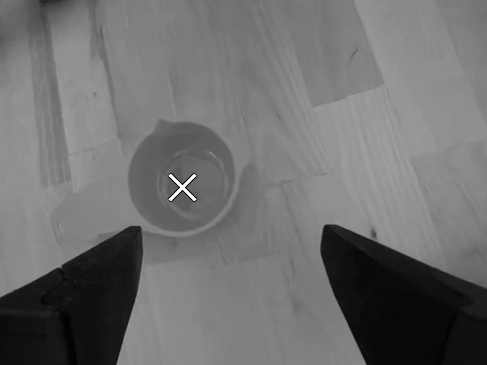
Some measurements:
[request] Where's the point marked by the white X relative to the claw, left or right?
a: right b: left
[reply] b
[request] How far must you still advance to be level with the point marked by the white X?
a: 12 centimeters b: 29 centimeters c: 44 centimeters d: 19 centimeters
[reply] a
